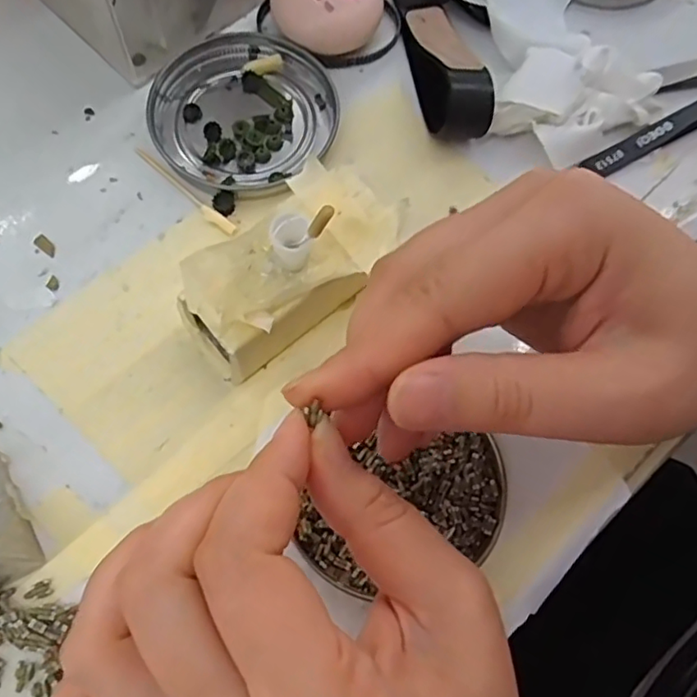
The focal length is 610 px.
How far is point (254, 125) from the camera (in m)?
0.26
